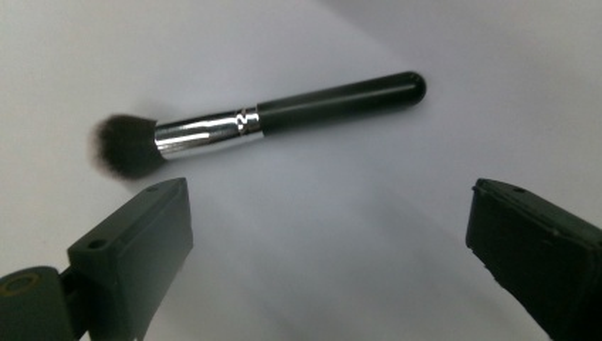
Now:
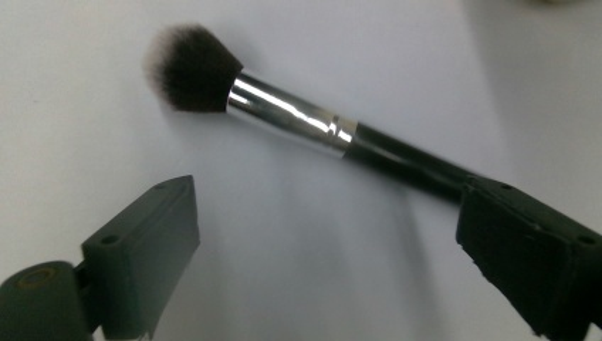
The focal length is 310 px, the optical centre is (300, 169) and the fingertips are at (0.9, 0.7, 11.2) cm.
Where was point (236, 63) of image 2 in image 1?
[149, 122]
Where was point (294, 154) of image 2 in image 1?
[235, 161]
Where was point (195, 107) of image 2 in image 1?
[142, 170]
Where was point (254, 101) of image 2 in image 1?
[176, 137]
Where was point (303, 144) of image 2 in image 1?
[231, 145]
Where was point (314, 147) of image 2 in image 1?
[240, 141]
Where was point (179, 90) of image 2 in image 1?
[121, 163]
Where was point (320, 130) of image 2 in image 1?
[231, 124]
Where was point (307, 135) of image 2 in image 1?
[229, 137]
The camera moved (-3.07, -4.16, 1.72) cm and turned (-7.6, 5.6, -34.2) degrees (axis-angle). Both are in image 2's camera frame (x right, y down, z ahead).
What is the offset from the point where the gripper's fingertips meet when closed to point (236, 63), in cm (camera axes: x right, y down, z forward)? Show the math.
In image 1: (149, 122)
Lens distortion: small
Corrected for the turn = (149, 122) rotated by (7.6, -5.6, 34.2) degrees = (174, -17)
Shift in y = -17 - 63 = -80 px
Pixels from centre = -17 - 169 = -186 px
Depth = (focal length · move down - pixels from centre · move ahead) / shift = (310 · (-4.16) - (-186) · 1.72) / (-80) = (-1289.6 - (-319.92)) / (-80) = -969.68 / (-80) = 12.1 cm
Right of the camera = (x - centre x) · depth / focal length = (236 - 300) · 12.1 / 310 = -2.5 cm
Down from the camera = (y - centre y) · depth / focal length = (63 - 169) · 12.1 / 310 = -4.1 cm
From the fingertips = (right, down, depth) - fingertips = (-2.5, -4.1, 12.1) - (0.9, 0.7, 11.2) = (-3.4, -4.8, 0.9) cm
If I closed now, would that point be between the fingertips? no
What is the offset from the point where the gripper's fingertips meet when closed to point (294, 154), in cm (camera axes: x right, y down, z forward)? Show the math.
In image 1: (235, 161)
Lens distortion: small
Corrected for the turn = (235, 161) rotated by (7.6, -5.6, 34.2) degrees = (232, 75)
Shift in y = 75 - 154 = -79 px
Pixels from centre = 75 - 169 = -94 px
Depth = (focal length · move down - pixels from centre · move ahead) / shift = (310 · (-4.16) - (-94) · 1.72) / (-79) = (-1289.6 - (-161.68)) / (-79) = -1127.92 / (-79) = 14.3 cm
Right of the camera = (x - centre x) · depth / focal length = (294 - 300) · 14.3 / 310 = -0.3 cm
Down from the camera = (y - centre y) · depth / focal length = (154 - 169) · 14.3 / 310 = -0.7 cm
From the fingertips = (right, down, depth) - fingertips = (-0.3, -0.7, 14.3) - (0.9, 0.7, 11.2) = (-1.2, -1.4, 3.1) cm
If I closed now, would that point be between the fingertips? no
